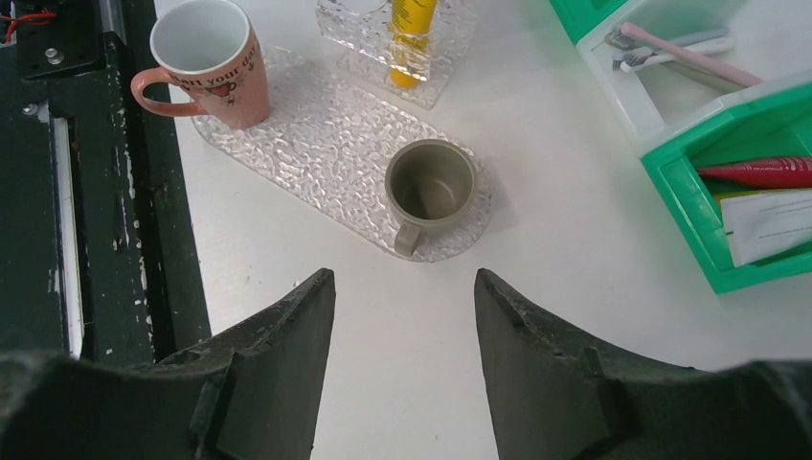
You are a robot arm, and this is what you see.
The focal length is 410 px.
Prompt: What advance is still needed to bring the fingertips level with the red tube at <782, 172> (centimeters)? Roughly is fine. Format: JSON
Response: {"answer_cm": 16}

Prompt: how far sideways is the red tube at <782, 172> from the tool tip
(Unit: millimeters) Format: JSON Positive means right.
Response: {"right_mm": 296}

